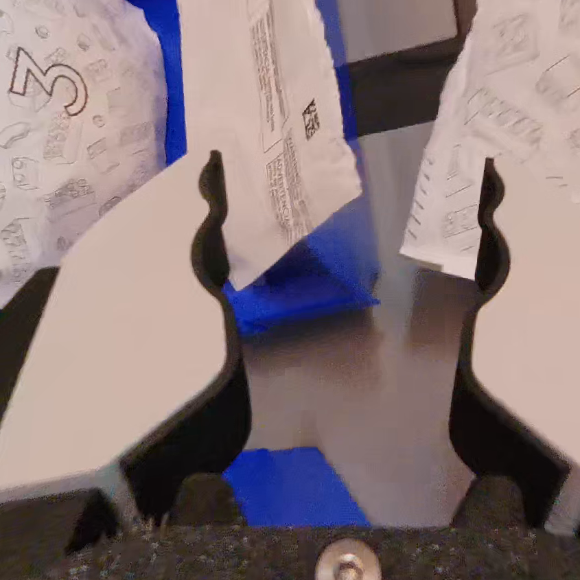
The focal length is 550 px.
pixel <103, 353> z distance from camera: 8.0 cm
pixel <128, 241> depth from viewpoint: 9.9 cm
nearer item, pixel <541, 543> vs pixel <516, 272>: Pixel <541, 543>
